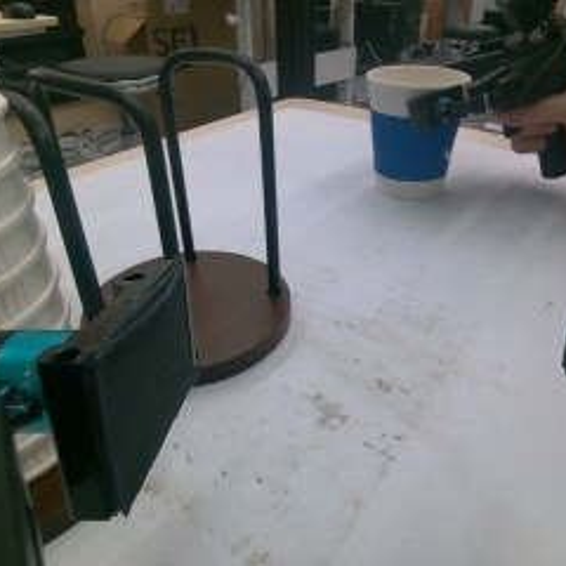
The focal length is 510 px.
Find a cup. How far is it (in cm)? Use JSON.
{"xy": [413, 152], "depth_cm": 39.3}
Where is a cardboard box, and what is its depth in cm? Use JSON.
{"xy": [208, 97], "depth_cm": 253.1}
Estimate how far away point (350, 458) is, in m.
0.204
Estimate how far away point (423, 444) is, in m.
0.211
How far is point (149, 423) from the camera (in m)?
0.081
